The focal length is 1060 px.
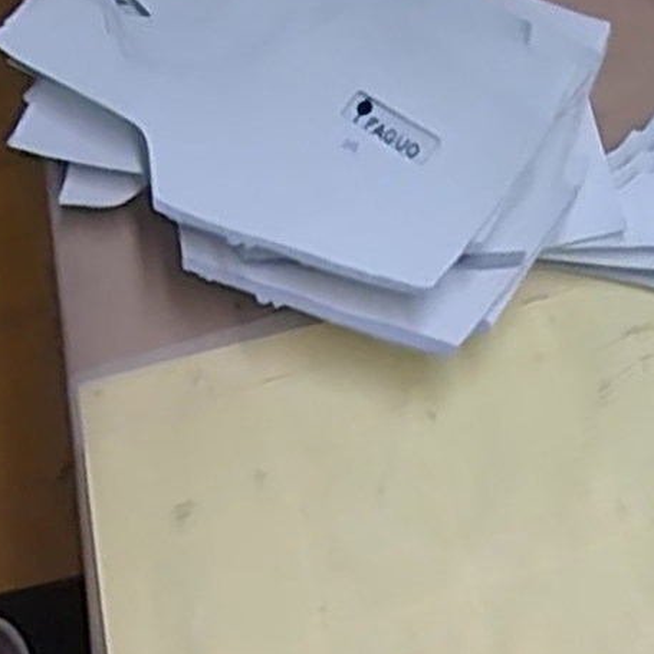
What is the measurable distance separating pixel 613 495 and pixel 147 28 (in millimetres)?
231

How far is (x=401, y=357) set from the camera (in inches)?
14.58

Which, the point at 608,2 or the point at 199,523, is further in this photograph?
the point at 608,2

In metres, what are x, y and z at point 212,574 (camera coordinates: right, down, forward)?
(-0.033, 0.073, 0.345)

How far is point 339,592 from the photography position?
33.9cm

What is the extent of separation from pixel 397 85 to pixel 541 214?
0.065 m

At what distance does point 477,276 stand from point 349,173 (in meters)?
0.055

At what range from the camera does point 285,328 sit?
380 millimetres

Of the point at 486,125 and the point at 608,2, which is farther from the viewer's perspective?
the point at 608,2

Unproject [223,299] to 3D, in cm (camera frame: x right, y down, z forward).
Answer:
(-3.5, -1.0, 38.2)

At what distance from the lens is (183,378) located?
37.4cm

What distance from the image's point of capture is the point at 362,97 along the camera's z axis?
1.165 ft

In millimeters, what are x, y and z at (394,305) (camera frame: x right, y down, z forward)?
(22, -7, 344)

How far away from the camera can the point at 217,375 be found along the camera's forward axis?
14.70 inches

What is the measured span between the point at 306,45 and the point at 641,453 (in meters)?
0.179

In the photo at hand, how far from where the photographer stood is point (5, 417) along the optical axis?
112.3 cm

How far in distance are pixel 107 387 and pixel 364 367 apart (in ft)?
0.282

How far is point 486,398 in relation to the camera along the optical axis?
36.5 centimetres

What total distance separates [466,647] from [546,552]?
3.7 cm

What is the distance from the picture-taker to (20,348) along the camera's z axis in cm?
112.8
